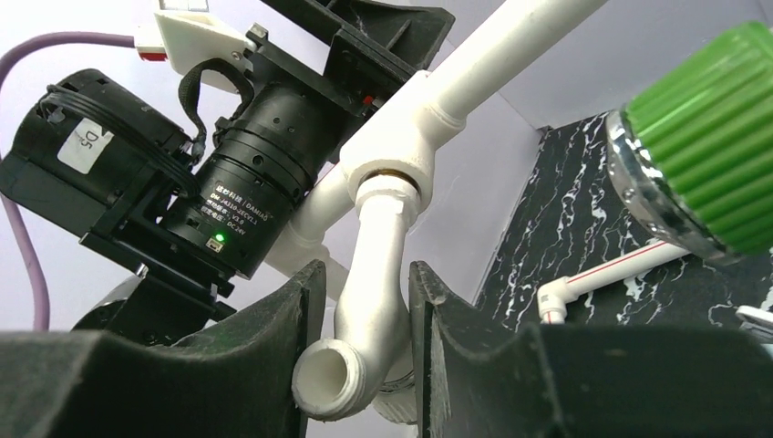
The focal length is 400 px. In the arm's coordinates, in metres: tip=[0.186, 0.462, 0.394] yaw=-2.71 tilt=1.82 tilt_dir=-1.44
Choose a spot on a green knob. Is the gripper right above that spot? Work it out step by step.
Green knob: at (699, 118)
Going straight down, the gripper lands at: (366, 269)
Gap right in the picture ≈ 0.092 m
Gap up in the picture ≈ -0.059 m, after correcting for the viewing angle (in raw pixels, the point is above the landing spot)
Picture right, in the arm's axes = (cos(yaw), sin(yaw)) = (cos(-2.71), sin(-2.71)) = (-0.908, -0.418)
Picture up, in the arm's axes = (-sin(yaw), cos(yaw)) = (0.418, -0.908)
Move = gap right · picture right + gap up · picture up = 0.092 · (-0.908, -0.418) + (-0.059) · (0.418, -0.908) = (-0.108, 0.015) m
New position = tip + move = (0.186, 0.462) + (-0.108, 0.015) = (0.078, 0.477) m
Distance to move = √((-0.108)² + 0.015²) = 0.109 m
Lined up (within 0.02 m)? 0.109 ≥ 0.02, so no
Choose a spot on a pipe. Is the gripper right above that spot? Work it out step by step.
Pipe: at (564, 289)
Going straight down, the gripper lands at: (366, 269)
Gap right in the picture ≈ -0.017 m, after correcting for the viewing angle (in raw pixels, the point is right of the landing spot)
Gap up in the picture ≈ 0.285 m, after correcting for the viewing angle (in raw pixels, the point is below the landing spot)
Picture right, in the arm's axes = (cos(yaw), sin(yaw)) = (cos(-2.71), sin(-2.71)) = (-0.908, -0.418)
Picture up, in the arm's axes = (-sin(yaw), cos(yaw)) = (0.418, -0.908)
Move = gap right · picture right + gap up · picture up = -0.017 · (-0.908, -0.418) + 0.285 · (0.418, -0.908) = (0.135, -0.252) m
New position = tip + move = (0.186, 0.462) + (0.135, -0.252) = (0.321, 0.210) m
Distance to move = √(0.135² + (-0.252)²) = 0.286 m
Lined up (within 0.02 m)? 0.286 ≥ 0.02, so no
